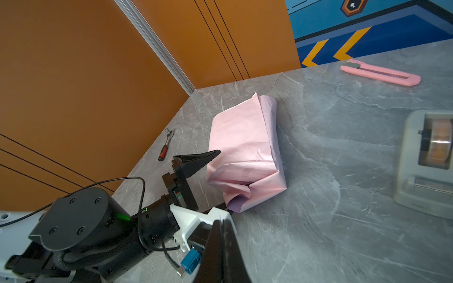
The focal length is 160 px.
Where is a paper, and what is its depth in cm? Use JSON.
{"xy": [246, 171], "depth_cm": 28.5}
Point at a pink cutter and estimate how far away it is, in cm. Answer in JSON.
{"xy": [354, 67], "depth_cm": 36.2}
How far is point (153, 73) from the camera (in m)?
0.799
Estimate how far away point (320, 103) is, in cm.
36.9
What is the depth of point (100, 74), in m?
0.658
